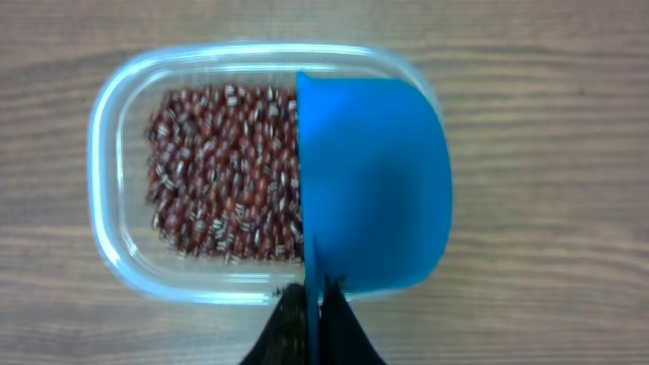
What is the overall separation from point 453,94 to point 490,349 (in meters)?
0.18

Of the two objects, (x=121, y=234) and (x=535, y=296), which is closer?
(x=121, y=234)

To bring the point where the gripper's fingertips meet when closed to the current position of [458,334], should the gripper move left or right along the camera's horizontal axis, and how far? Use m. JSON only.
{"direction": "right", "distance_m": 0.094}

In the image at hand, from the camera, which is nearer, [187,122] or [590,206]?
[187,122]

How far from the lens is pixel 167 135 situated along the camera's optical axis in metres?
0.17

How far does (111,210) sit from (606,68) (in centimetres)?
30.7

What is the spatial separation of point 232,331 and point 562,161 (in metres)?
0.25

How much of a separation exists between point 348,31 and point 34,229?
250 millimetres

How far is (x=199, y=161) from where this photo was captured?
170 mm

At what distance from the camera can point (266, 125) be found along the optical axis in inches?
6.61

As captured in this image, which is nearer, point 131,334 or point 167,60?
point 167,60

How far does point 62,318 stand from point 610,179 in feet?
1.27

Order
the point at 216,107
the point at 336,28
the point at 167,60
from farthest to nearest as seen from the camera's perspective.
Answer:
the point at 336,28 > the point at 216,107 > the point at 167,60

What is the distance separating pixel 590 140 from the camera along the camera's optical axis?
0.22m

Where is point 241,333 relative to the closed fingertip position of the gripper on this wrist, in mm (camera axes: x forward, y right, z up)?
(130, -55, -69)

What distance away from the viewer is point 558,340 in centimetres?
22.4

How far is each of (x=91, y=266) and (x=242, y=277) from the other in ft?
0.42

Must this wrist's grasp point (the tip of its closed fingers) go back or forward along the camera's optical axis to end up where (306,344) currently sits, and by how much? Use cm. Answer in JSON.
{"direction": "back", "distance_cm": 3.2}

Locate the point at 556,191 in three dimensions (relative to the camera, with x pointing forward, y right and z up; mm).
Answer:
(220, 158, -7)

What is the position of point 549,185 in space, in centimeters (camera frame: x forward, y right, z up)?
(22.0, 15.3, -0.3)

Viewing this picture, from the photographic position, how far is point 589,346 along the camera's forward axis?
0.736 feet

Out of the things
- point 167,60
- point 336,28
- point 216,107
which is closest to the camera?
point 167,60

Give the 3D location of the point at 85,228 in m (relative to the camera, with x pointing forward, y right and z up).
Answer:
(0.222, -0.161, -0.032)

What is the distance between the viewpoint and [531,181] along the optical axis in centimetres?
22.0

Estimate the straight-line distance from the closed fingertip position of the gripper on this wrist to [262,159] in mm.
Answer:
91

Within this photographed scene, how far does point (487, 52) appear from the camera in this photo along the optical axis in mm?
216

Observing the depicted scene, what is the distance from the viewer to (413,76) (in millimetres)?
217
